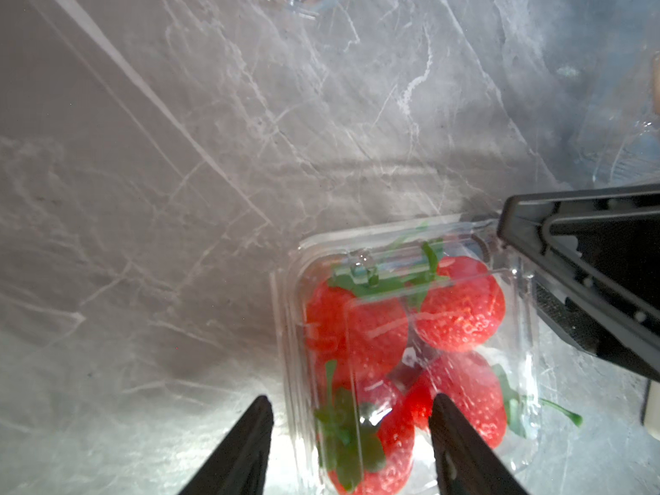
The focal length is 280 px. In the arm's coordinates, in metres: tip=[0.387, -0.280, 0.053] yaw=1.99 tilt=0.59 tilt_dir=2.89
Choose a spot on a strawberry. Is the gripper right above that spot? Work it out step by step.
Strawberry: pixel (467, 386)
Where the gripper would land: (355, 410)
Gap right in the image ~ 0.042 m
Gap up in the image ~ 0.002 m
Image right, in the arm's axes = (cos(yaw), sin(yaw)) = (cos(1.99), sin(1.99)) = (-0.407, 0.913)
Image up, in the arm's axes = (-sin(yaw), cos(yaw)) = (-0.913, -0.407)
Move = gap right * image right + gap up * image up = 0.042 * (-0.407, 0.913) + 0.002 * (-0.913, -0.407) = (-0.019, 0.038) m
New position = tip + move = (0.387, -0.280) + (-0.019, 0.038) = (0.368, -0.242) m
Length of the move = sqrt((-0.019)**2 + 0.038**2) = 0.042 m
Lined up (within 0.02 m)? 0.042 >= 0.02, so no
